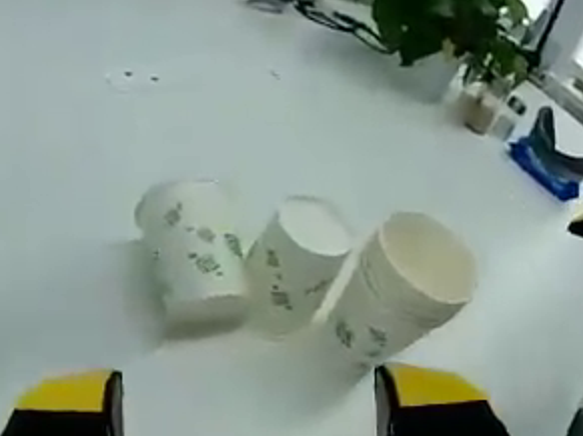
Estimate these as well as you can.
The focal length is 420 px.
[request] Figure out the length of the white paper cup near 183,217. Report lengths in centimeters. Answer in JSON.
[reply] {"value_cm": 10}
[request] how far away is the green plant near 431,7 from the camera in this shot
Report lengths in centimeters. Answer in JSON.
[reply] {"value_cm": 66}
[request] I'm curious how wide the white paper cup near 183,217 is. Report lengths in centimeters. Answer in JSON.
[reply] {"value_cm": 6}
